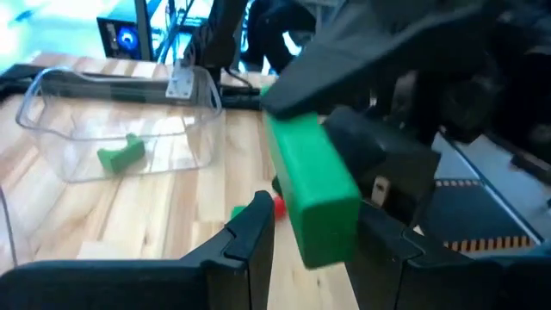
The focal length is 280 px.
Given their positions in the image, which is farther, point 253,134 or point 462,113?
point 253,134

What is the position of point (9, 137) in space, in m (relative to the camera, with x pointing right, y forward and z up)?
(-0.438, 0.451, 0.034)

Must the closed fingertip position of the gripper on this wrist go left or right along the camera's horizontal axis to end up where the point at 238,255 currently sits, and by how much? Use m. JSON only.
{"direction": "left", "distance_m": 0.019}

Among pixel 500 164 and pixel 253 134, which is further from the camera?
pixel 500 164

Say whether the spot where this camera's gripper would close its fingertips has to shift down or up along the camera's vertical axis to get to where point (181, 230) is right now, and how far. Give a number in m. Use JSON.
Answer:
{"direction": "down", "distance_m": 0.081}

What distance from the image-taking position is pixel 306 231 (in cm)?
7.8

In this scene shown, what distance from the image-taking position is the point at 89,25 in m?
2.50

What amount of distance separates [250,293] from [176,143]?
46.7 cm

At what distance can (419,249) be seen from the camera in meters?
0.06

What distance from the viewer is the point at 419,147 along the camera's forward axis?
5.31 inches

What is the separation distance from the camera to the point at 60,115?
51.0 centimetres

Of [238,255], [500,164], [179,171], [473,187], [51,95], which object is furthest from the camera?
[500,164]

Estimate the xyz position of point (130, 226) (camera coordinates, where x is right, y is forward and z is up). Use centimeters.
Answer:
(-20.0, 37.5, -9.2)

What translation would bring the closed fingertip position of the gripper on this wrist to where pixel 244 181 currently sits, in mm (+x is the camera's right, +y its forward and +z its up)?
(-68, 361, -20)

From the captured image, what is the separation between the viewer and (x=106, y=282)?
36 millimetres

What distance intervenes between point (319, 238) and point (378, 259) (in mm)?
17

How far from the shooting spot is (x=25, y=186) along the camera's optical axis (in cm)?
39.1

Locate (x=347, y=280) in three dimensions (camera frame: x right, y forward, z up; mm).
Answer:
(92, 372, -164)

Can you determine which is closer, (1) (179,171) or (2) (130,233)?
(2) (130,233)

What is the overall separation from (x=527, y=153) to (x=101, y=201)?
45.9 cm

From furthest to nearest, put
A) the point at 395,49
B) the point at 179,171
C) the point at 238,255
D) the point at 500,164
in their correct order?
the point at 500,164, the point at 179,171, the point at 395,49, the point at 238,255

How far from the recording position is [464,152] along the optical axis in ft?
7.02

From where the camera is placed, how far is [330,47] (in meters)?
0.10

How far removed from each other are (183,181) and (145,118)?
0.615ft

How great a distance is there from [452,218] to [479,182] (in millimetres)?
514

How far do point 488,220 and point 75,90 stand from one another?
202.5 cm

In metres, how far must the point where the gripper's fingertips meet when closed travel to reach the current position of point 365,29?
0.07
